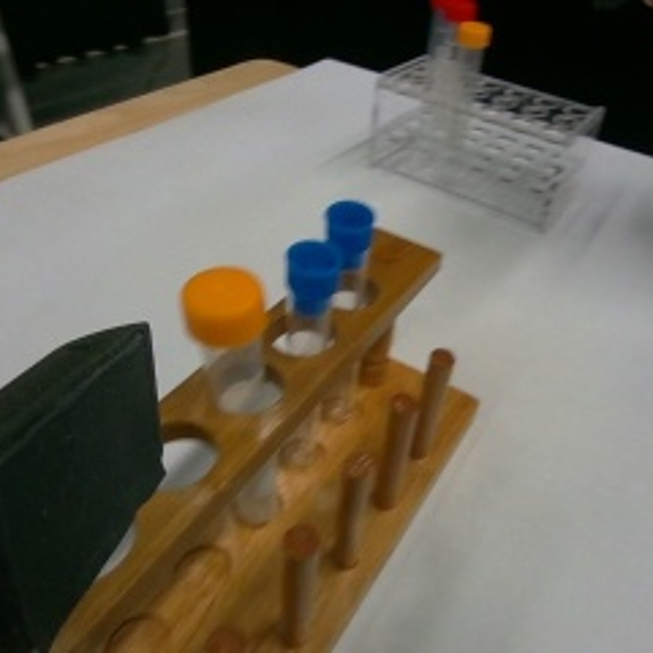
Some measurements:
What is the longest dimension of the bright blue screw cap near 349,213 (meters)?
The object referred to as the bright blue screw cap near 349,213 is roughly 0.021 meters long.

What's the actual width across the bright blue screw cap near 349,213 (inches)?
The bright blue screw cap near 349,213 is approximately 0.5 inches in width.

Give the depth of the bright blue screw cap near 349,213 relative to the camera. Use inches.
The bright blue screw cap near 349,213 is at a depth of 7.6 inches.

